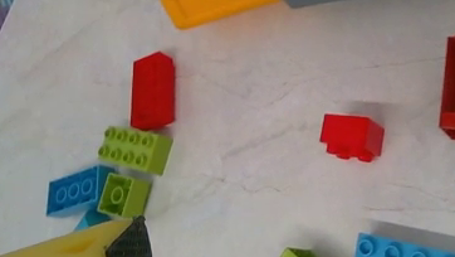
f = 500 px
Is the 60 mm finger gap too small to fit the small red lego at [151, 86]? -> Nope.
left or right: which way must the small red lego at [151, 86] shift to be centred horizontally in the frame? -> right
